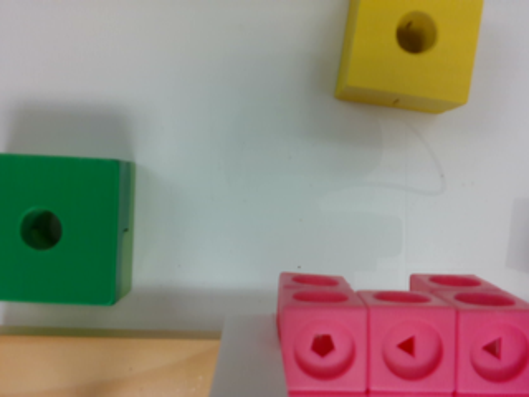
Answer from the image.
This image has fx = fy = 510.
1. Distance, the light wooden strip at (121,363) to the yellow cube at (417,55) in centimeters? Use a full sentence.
Measured point to point, the light wooden strip at (121,363) and the yellow cube at (417,55) are 17.6cm apart.
